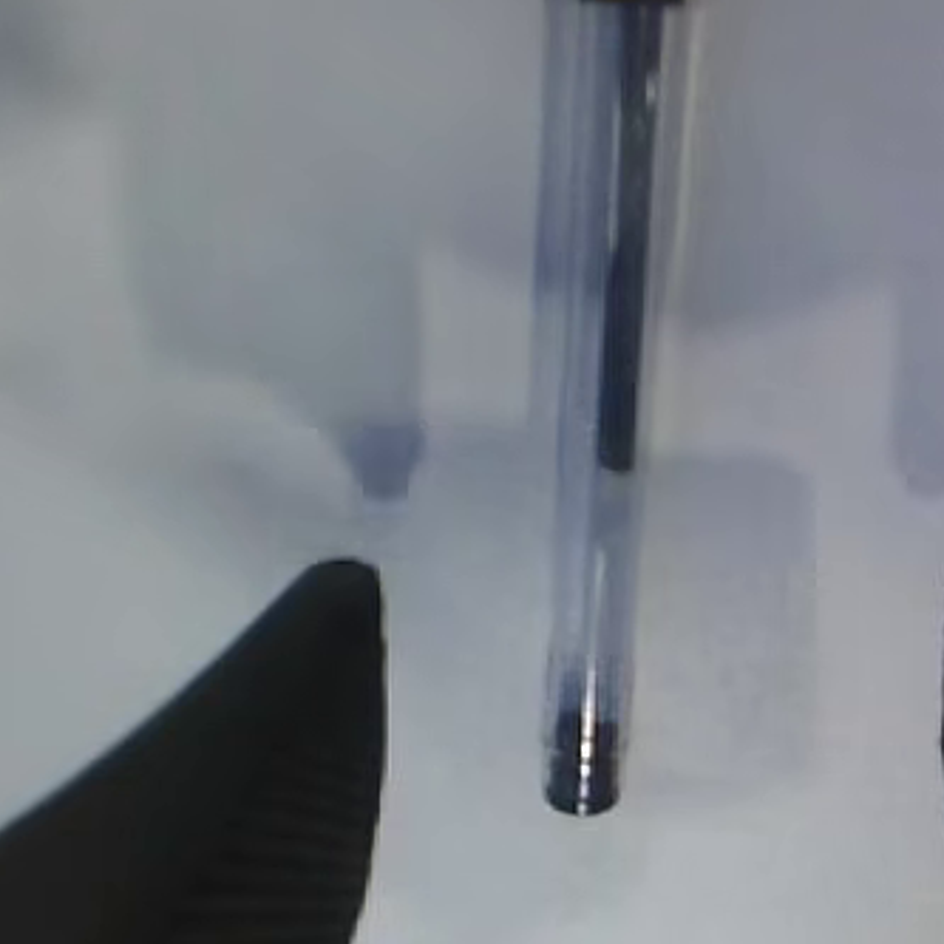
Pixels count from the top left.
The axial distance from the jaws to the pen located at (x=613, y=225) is 29 millimetres.
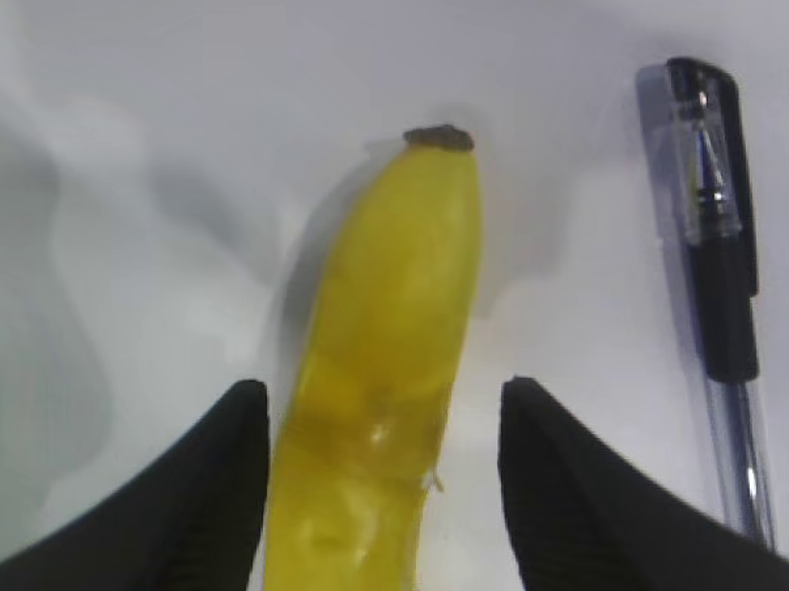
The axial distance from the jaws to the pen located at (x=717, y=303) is 23 millimetres.
